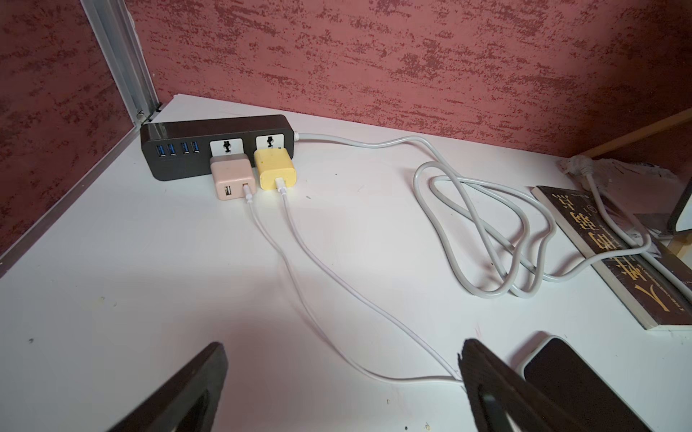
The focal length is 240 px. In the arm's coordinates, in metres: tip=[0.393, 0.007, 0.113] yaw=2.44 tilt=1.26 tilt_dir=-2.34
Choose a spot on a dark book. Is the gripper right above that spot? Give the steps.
Dark book: at (621, 276)
Going straight down, the gripper lands at: (315, 404)
Offset right in the image ≈ 0.356 m
Offset up in the image ≈ 0.123 m
Image right, in the arm's axes = (cos(yaw), sin(yaw)) = (cos(2.44), sin(2.44)) = (-0.764, 0.645)
Image up, in the arm's axes = (-sin(yaw), cos(yaw)) = (-0.645, -0.764)
Move = offset right × image right + offset up × image up = 0.356 × (-0.764, 0.645) + 0.123 × (-0.645, -0.764) = (-0.351, 0.136) m
Goal = tip + move = (0.393, 0.007) + (-0.351, 0.136) = (0.042, 0.143) m
Length of the move = √((-0.351)² + 0.136²) = 0.376 m
Lined up (within 0.02 m)? 0.376 ≥ 0.02, so no
